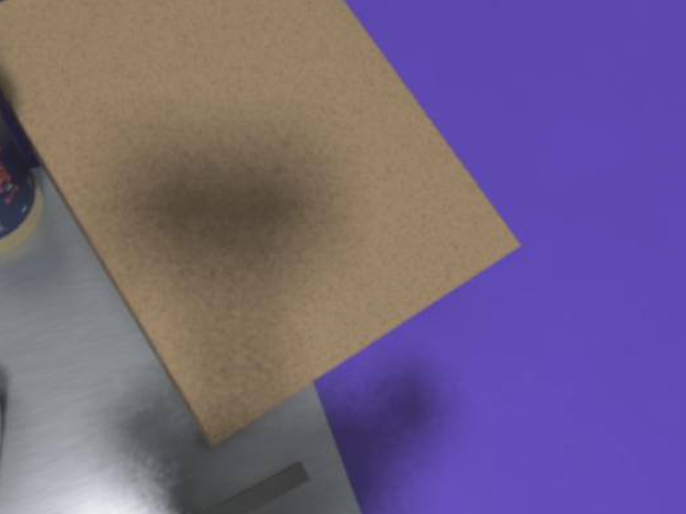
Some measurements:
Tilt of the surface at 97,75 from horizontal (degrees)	0
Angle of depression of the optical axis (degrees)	69
